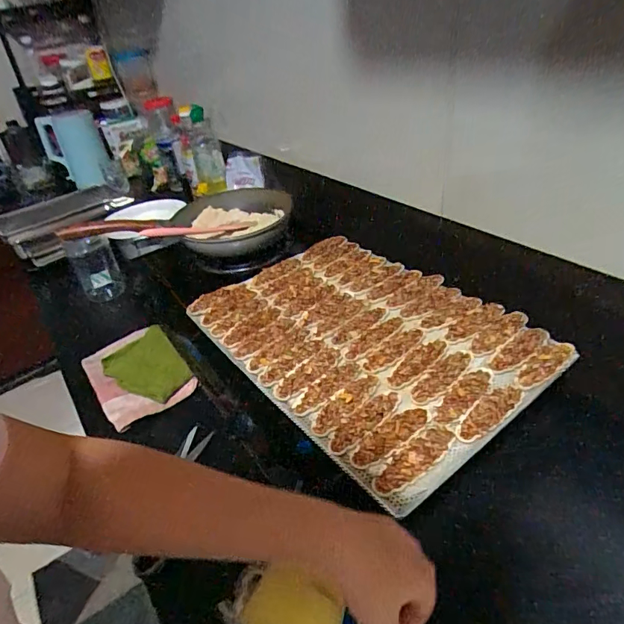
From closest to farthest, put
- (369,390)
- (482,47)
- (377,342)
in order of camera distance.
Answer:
(482,47), (369,390), (377,342)

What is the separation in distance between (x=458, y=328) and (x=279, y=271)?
1.032 ft

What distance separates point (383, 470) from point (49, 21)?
2.260 metres

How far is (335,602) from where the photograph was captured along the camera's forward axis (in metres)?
0.420

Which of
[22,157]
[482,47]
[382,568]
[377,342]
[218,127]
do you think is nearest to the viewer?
[382,568]

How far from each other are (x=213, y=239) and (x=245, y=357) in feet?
1.106

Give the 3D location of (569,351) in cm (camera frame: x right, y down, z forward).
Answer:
(31.5, 4.8, 55.5)

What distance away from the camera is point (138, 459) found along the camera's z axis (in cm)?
35.9

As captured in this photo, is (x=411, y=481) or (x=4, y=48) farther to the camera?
(x=4, y=48)

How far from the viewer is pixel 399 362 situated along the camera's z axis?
1.837 ft

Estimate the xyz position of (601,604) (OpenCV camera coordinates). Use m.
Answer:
(0.293, 0.296, 0.458)

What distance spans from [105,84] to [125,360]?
158.2 centimetres

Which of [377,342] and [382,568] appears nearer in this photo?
[382,568]

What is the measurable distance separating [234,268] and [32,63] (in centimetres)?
171.6

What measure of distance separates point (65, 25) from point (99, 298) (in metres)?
1.459

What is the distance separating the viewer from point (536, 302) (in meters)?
0.609

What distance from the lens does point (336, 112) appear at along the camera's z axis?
84.1 centimetres

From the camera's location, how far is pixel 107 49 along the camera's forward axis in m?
1.837

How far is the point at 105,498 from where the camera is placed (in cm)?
34.4

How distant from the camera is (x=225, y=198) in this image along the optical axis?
1.085m

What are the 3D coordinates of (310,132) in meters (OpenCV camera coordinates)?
(-0.004, -0.397, 1.001)

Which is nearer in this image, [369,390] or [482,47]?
[482,47]

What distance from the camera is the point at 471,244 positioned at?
2.317 feet
